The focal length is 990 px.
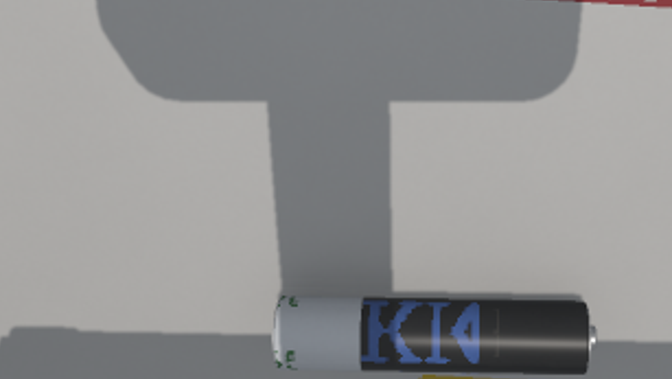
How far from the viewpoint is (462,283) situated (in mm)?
143

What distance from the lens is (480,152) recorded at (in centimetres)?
13.3

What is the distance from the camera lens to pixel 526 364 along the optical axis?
136 mm

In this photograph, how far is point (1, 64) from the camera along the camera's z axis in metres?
0.135

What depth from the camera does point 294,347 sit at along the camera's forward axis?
0.456 feet

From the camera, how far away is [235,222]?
0.467ft

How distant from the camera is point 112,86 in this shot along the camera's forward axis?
5.28 inches

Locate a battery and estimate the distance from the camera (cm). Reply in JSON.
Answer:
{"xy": [432, 336], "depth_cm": 13.7}
